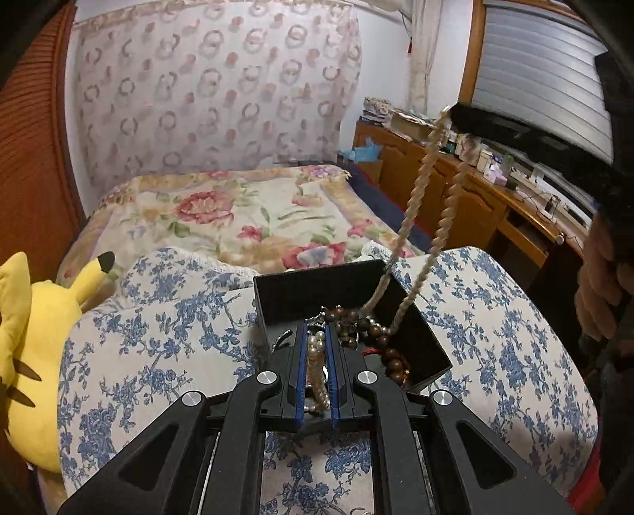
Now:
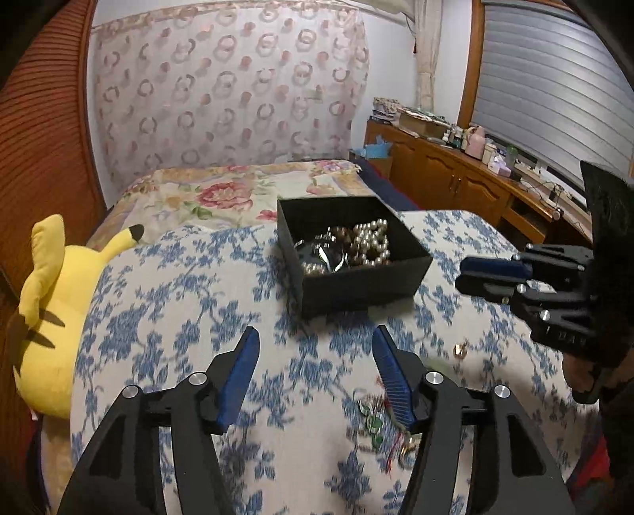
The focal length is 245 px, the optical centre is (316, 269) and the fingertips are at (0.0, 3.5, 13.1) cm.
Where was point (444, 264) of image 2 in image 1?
[454, 334]
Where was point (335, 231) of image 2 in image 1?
[328, 314]
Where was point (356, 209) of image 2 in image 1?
[352, 282]
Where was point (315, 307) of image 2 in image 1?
[306, 432]
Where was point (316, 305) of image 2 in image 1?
[307, 432]
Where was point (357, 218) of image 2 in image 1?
[353, 292]
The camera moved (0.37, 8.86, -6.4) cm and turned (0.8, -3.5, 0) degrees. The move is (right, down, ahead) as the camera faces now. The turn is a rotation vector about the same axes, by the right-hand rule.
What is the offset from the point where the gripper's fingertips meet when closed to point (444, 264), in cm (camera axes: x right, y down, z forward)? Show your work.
In image 1: (454, 334)
Lens distortion: too large to triangulate
Depth ~ 30.4 cm
Right of the camera ~ 17.6 cm
Down from the camera ~ -0.7 cm
From the fingertips = (right, down, depth) - fingertips = (17.6, -0.7, 30.4) - (0.0, 3.5, 13.1) = (17.6, -4.2, 17.3) cm
Between the fingers? no
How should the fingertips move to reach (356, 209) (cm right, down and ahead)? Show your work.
In image 1: (352, 282)
Lens distortion: small
With the camera's turn undone = (352, 282) rotated by (-0.8, 3.5, 0) degrees = (367, 286)
Shift in y = 286 - 209 = 77 px
Pixels from centre = 286 - 269 = 17 px
Depth = (focal length * move down - pixels from centre * move ahead) / shift = (245 * 8.86 - 17 * (-6.4)) / 77 = (2170.7 - (-108.8)) / 77 = 2279.5 / 77 = 29.6 cm
Right of the camera ~ 4.9 cm
Down from the camera ~ -7.5 cm
From the fingertips = (right, down, depth) - fingertips = (4.9, -7.5, 29.6) - (0.0, 3.5, 13.1) = (4.9, -11.0, 16.5) cm
Between the fingers? no
